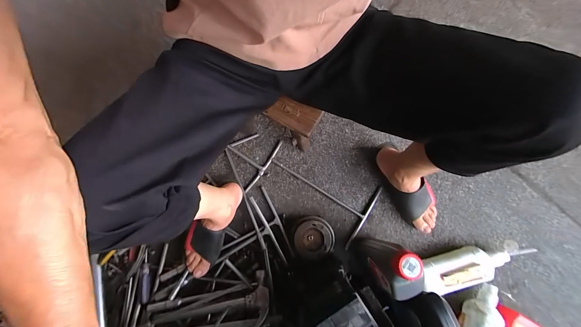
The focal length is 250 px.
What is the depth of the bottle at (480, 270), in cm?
58.4
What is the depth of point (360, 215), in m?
0.65
